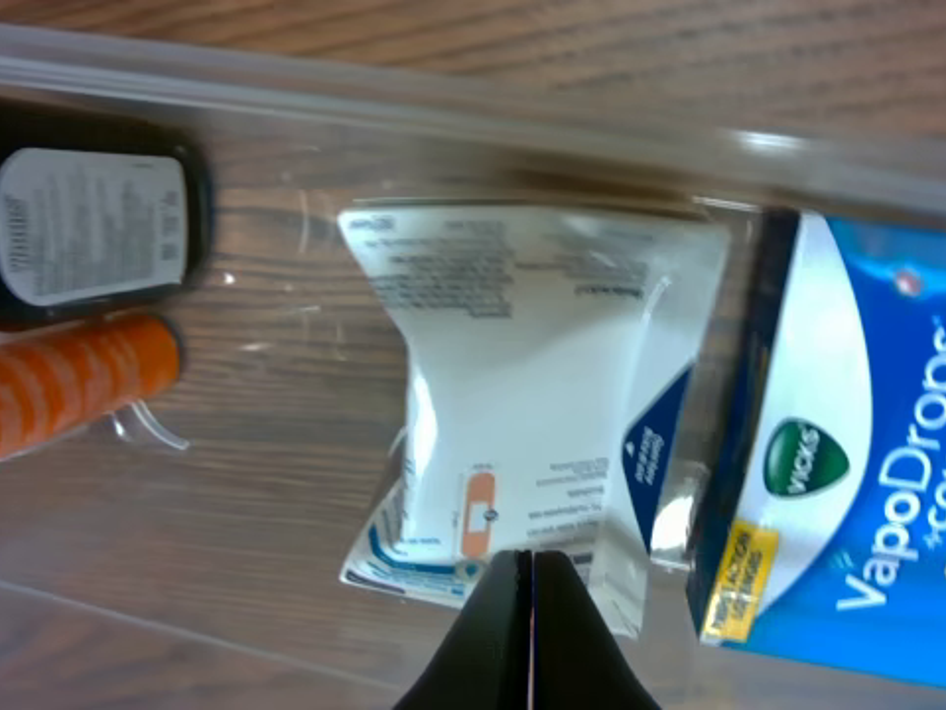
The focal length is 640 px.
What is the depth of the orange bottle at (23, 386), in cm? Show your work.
True size ~ 2.6 cm
Edge pixels: (6, 343), (45, 438)
Size in the image = sqrt((45 - 6)**2 + (438 - 343)**2) = 103 px
Distance from the camera = focal length * true size / size in the image = 640 * 2.6 / 103 = 16.2 cm
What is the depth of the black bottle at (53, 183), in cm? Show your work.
True size ~ 5.0 cm
Edge pixels: (53, 107), (53, 322)
Size in the image = 322 - 107 = 215 px
Distance from the camera = focal length * true size / size in the image = 640 * 5.0 / 215 = 14.9 cm
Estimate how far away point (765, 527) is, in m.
0.155
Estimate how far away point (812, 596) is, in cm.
15.7
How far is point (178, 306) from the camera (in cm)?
20.7
